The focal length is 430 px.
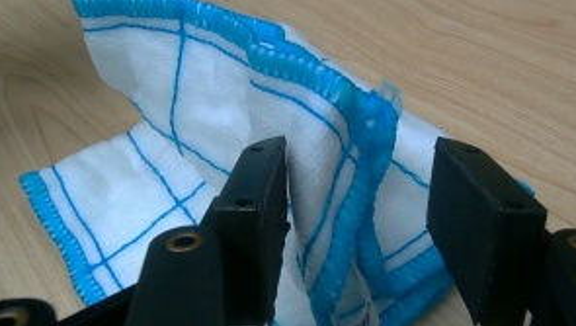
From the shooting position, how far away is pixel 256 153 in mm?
91

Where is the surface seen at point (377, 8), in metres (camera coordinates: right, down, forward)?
(0.053, -0.090, 0.242)

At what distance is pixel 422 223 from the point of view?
0.502 ft

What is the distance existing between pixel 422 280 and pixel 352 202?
6.4 cm

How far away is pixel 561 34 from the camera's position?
210mm

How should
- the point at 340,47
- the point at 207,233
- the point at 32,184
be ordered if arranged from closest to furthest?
the point at 207,233 < the point at 32,184 < the point at 340,47

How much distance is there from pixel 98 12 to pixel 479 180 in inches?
4.54

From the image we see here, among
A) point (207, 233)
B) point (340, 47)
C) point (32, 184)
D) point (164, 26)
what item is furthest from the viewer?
point (340, 47)

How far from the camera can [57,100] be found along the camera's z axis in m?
0.227

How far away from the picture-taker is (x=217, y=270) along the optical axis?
63 mm

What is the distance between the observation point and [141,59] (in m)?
0.143

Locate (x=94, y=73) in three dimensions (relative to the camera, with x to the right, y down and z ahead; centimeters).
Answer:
(-10.5, -4.9, 23.8)

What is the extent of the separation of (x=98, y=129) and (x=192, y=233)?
0.159 m

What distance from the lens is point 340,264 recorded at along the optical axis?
0.300 ft

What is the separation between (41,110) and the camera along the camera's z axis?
22.4 centimetres

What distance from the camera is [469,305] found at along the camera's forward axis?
0.082m

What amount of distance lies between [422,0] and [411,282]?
176 millimetres

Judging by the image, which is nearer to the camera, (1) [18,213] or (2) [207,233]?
(2) [207,233]

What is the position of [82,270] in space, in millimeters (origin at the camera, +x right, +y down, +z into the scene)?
(-73, 39, 158)

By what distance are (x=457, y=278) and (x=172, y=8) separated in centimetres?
9.9

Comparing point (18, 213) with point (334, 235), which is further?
point (18, 213)

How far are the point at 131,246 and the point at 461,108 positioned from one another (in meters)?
0.150

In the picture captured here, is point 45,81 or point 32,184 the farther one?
point 45,81
